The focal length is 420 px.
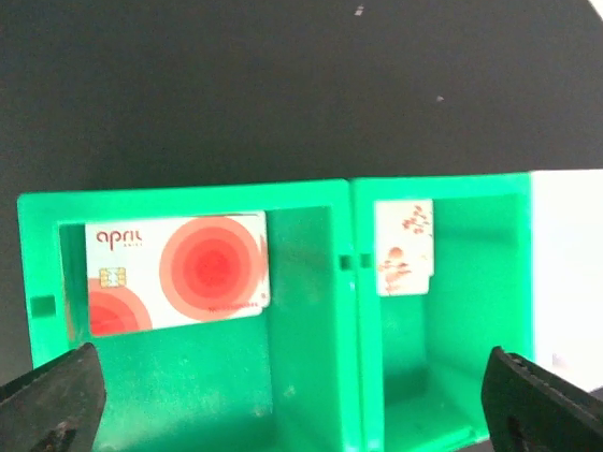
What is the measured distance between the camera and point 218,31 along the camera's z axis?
233 mm

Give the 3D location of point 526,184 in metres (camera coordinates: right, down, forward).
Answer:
(0.123, -0.023, 0.233)

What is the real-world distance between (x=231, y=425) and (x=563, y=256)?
280mm

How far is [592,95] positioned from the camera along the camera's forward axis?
40.3 centimetres

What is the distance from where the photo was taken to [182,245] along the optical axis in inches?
8.34

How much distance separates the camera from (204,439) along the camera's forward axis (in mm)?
233

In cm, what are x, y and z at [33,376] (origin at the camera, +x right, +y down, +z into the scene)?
(-4.9, 2.7, 7.5)

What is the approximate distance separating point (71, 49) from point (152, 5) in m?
0.048

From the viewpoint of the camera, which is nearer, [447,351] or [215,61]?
[215,61]

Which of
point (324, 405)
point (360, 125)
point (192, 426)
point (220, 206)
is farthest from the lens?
point (360, 125)

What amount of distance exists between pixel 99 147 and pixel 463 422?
273mm

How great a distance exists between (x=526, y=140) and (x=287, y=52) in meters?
0.223

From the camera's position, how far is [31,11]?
192mm

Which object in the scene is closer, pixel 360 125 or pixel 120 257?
pixel 120 257

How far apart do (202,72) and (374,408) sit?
19.0 centimetres

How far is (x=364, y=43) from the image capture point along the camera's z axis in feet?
0.914

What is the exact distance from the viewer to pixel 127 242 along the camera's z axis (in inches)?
7.86

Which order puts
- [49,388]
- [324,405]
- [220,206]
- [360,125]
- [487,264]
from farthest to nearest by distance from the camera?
[360,125] → [487,264] → [324,405] → [220,206] → [49,388]

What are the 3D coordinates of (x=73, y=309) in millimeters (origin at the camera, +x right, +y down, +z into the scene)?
(-87, 32, 158)

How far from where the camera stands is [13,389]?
6.9cm

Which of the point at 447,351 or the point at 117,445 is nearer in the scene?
the point at 117,445

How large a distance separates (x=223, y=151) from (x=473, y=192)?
134 millimetres

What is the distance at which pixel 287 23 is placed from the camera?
0.253 meters
